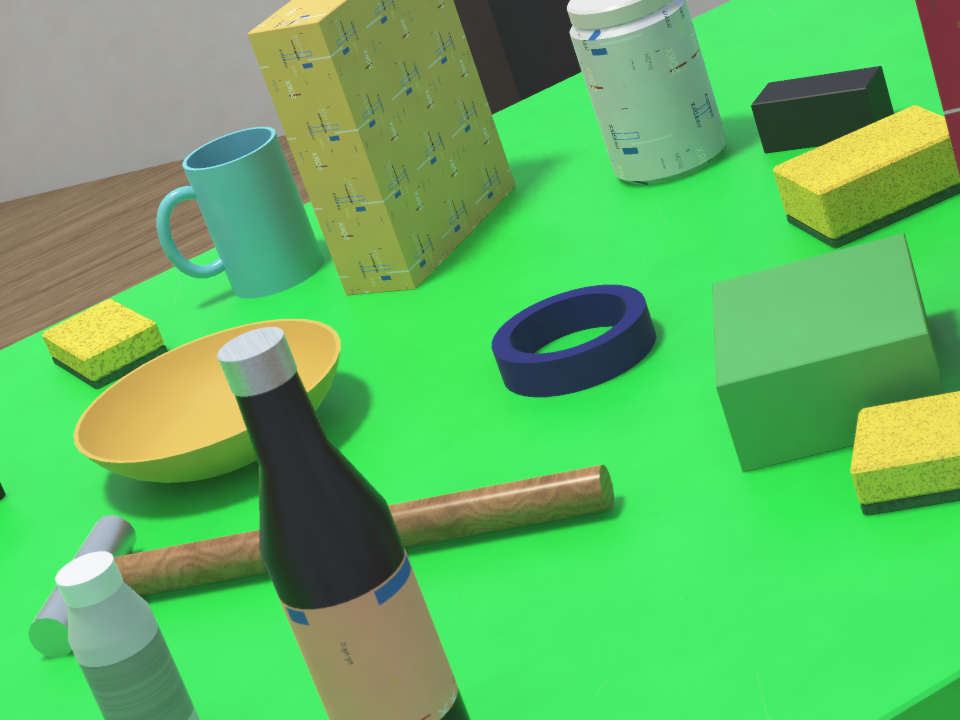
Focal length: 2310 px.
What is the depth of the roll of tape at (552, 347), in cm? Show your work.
True span ~ 9.7 cm
Edges: (498, 366), (649, 315)
Span in pixels = sqrt((649 - 498)**2 + (366 - 315)**2) = 159 px
Depth = focal length * true span / span in pixels = 2310 * 9.7 / 159 = 140.9 cm
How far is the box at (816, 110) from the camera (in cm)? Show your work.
True span ~ 9.5 cm
Edges: (755, 120), (890, 100)
Span in pixels = sqrt((890 - 755)**2 + (120 - 100)**2) = 136 px
Depth = focal length * true span / span in pixels = 2310 * 9.5 / 136 = 161.4 cm
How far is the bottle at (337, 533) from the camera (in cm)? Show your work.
True span ~ 5.9 cm
Edges: (264, 562), (390, 513)
Span in pixels = sqrt((390 - 264)**2 + (562 - 513)**2) = 135 px
Depth = focal length * true span / span in pixels = 2310 * 5.9 / 135 = 101.0 cm
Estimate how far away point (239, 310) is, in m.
1.698
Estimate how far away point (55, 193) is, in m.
4.759
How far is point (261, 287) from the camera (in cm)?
170.3
